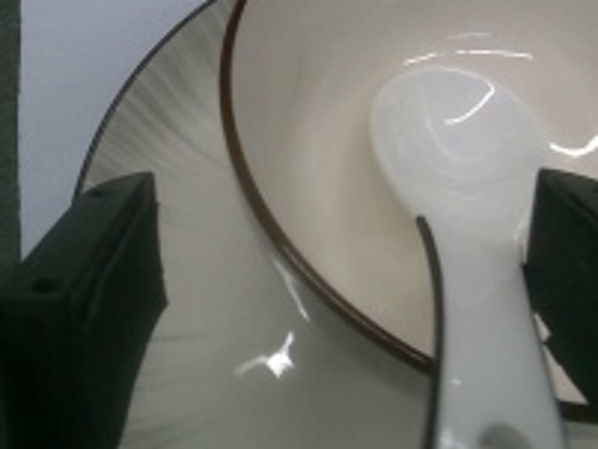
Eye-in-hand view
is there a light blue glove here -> no
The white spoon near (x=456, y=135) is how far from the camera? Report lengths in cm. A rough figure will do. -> approximately 15 centimetres
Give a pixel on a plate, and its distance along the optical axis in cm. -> (x=200, y=414), 14 centimetres
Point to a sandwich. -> I can't spot any sandwich.
